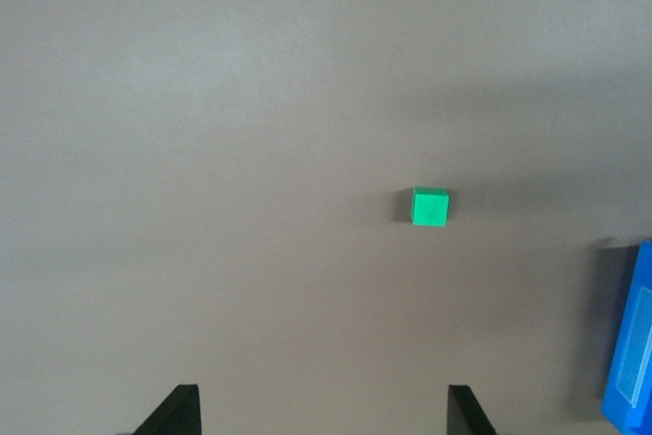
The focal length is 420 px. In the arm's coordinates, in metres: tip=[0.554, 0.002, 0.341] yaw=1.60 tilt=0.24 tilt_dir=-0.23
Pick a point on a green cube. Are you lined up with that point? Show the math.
Green cube: at (431, 207)
Going straight down, the gripper lands at: (360, 214)
Error right in the picture: about 0.079 m
Error up in the picture: about 0.015 m
Picture right, in the arm's axes = (cos(yaw), sin(yaw)) = (cos(1.60), sin(1.60)) = (-0.029, 1.000)
Picture up, in the arm's axes = (-sin(yaw), cos(yaw)) = (-1.000, -0.029)
Move = error right * picture right + error up * picture up = 0.079 * (-0.029, 1.000) + 0.015 * (-1.000, -0.029) = (-0.017, 0.079) m
Target = tip + move = (0.554, 0.002) + (-0.017, 0.079) = (0.537, 0.081) m
Length of the move = sqrt((-0.017)^2 + 0.079^2) = 0.081 m
Lined up (within 0.02 m)? 0.081 >= 0.02, so no
